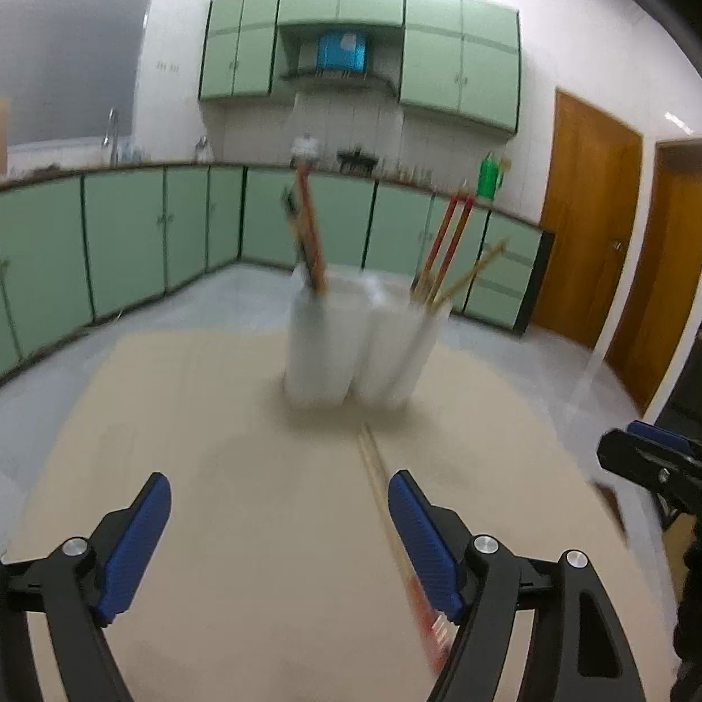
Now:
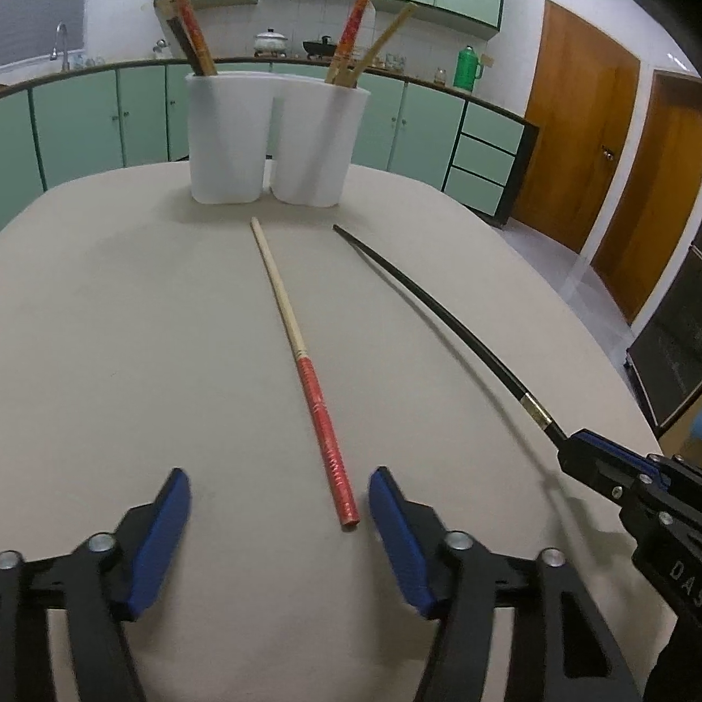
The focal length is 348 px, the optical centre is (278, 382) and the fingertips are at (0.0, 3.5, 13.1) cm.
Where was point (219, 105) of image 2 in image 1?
[327, 330]
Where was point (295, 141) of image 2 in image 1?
[382, 359]
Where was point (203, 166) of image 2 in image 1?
[305, 375]
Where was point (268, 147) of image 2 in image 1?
[359, 360]
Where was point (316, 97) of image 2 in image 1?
[404, 325]
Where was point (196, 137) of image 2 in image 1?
[303, 351]
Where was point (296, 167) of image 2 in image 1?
[380, 379]
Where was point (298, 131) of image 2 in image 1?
[386, 351]
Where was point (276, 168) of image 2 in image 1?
[363, 377]
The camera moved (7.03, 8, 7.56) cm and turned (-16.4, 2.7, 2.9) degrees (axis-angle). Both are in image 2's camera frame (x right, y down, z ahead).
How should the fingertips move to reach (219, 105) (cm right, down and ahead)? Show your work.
In image 1: (327, 330)
Lens distortion: too large to triangulate
Depth by eye ≈ 19.8 cm
Right of the camera ≈ -4.4 cm
Down from the camera ≈ -21.0 cm
From the fingertips = (right, down, depth) − fingertips = (-4.4, -21.0, 19.8) − (0.0, 3.5, 13.1) = (-4.4, -24.5, 6.7) cm
Is that point where the fingertips would close? no
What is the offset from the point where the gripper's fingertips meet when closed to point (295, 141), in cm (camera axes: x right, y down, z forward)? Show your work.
In image 1: (382, 359)
Lens distortion: too large to triangulate
Depth by eye ≈ 23.8 cm
Right of the camera ≈ 1.4 cm
Down from the camera ≈ -20.0 cm
From the fingertips = (right, down, depth) − fingertips = (1.4, -20.0, 23.8) − (0.0, 3.5, 13.1) = (1.4, -23.5, 10.7) cm
Is that point where the fingertips would close? no
